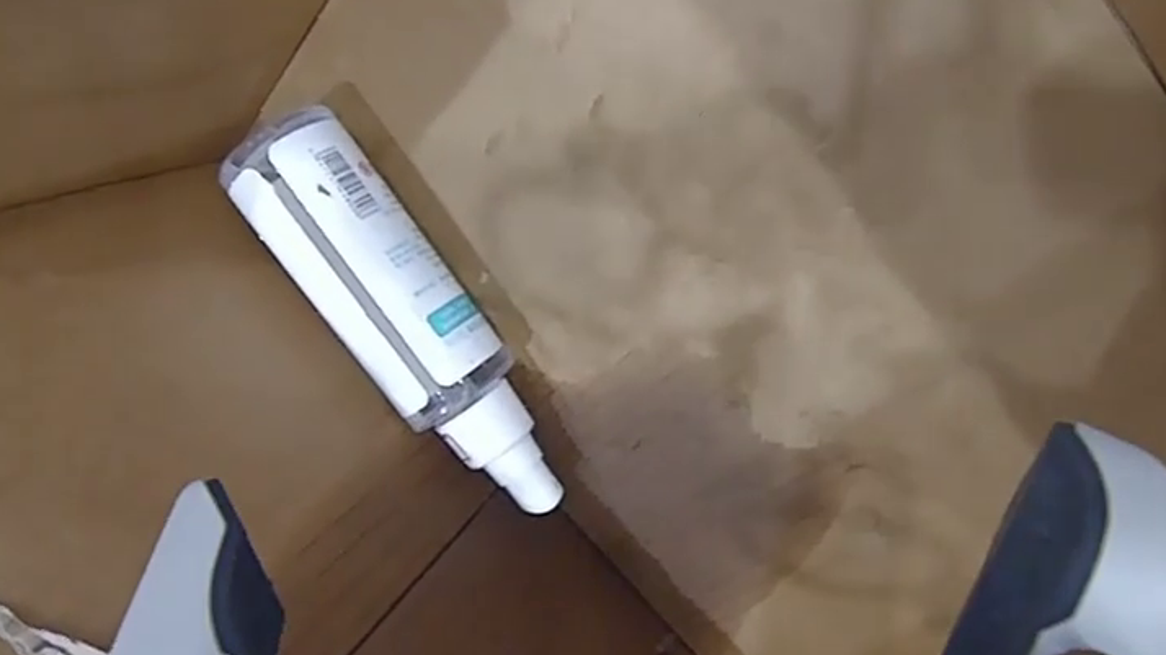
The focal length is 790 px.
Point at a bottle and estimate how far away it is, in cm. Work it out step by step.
Pixel: (384, 289)
Edge pixels: (260, 127), (549, 512)
Size in the image = √((549 − 260)² + (512 − 127)²) = 481 px
True size ≈ 14.3 cm
Depth = focal length × true size / size in the image = 790 × 14.3 / 481 = 23.5 cm
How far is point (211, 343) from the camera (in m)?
0.222
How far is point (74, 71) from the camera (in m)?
0.167
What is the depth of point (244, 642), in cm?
9.1
